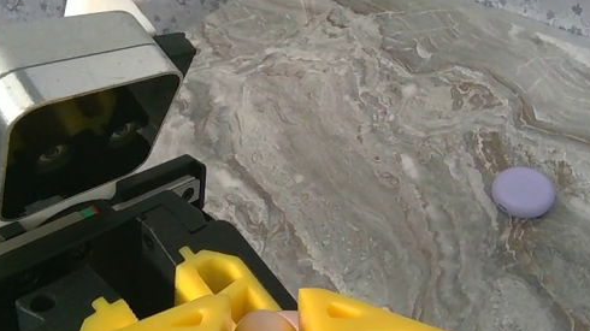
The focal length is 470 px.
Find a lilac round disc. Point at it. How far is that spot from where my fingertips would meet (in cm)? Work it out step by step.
Where the fingertips would meet: at (264, 313), depth ≈ 9.3 cm
Lilac round disc: at (524, 191), depth ≈ 41.1 cm
Forward = object depth − fingertip depth = 41.1 − 9.3 = 31.8 cm
Right of the fingertips ≈ 23.2 cm
Down from the fingertips ≈ 1.5 cm
Distance = √(forward² + right² + down²) = √(31.8² + 23.2² + 1.5²) = 39.4 cm
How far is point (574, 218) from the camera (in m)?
0.403
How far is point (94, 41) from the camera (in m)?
0.100
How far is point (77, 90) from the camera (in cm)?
9.0
